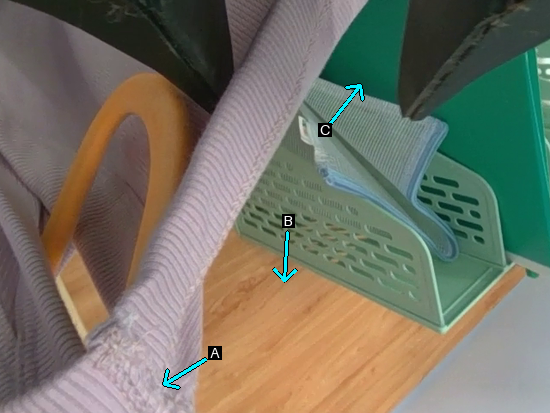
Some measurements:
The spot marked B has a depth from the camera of 0.663 metres.
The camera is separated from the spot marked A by 0.106 metres.
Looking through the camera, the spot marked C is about 0.459 metres away.
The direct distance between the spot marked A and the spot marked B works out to 0.560 metres.
